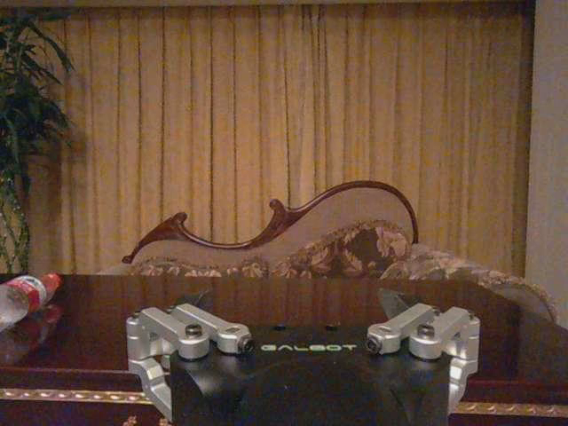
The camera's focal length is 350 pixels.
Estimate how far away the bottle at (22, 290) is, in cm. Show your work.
Physical size ≈ 6.0 cm
Endpoints: (15, 277), (34, 311)
Size in the image = sqrt((34 - 15)^2 + (311 - 277)^2) = 39 px
Distance from the camera = focal length * physical size / size in the image = 350 * 6.0 / 39 = 53.8 cm
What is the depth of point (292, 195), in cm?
252.2
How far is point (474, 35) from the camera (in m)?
2.437
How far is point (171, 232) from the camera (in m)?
2.028
